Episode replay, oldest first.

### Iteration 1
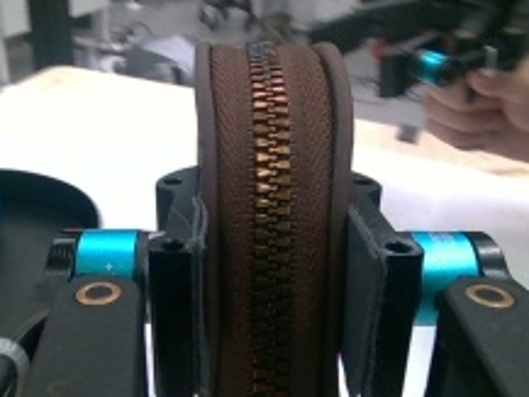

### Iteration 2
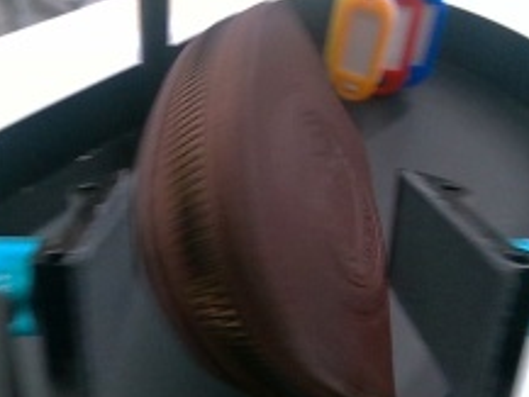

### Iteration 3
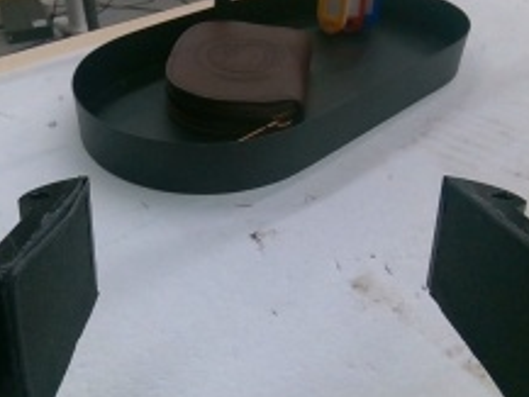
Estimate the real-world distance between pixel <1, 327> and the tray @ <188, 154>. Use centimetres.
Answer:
About 18.5 cm.
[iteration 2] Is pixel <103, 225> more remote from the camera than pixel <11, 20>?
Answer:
No.
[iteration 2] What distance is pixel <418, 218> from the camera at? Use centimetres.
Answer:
About 10.1 cm.
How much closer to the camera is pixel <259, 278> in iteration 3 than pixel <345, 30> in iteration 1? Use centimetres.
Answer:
11.4 cm.
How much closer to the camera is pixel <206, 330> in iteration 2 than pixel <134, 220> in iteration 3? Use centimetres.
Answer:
15.9 cm.
